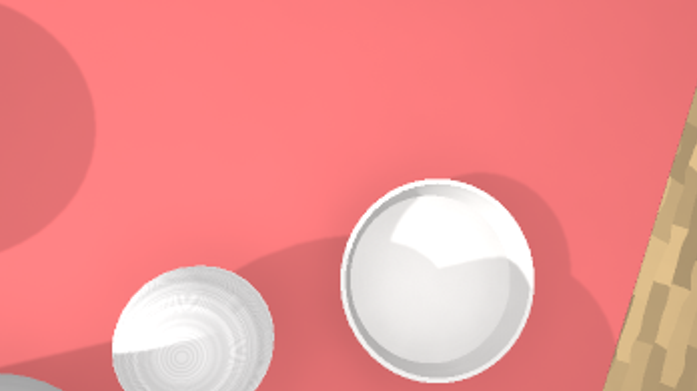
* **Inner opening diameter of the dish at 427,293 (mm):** 87 mm
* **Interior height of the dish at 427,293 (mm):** 11 mm
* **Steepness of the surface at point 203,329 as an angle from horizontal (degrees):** 22°
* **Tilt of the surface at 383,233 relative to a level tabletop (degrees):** 0°
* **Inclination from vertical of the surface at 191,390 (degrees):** 64°
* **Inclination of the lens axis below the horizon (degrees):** 79°
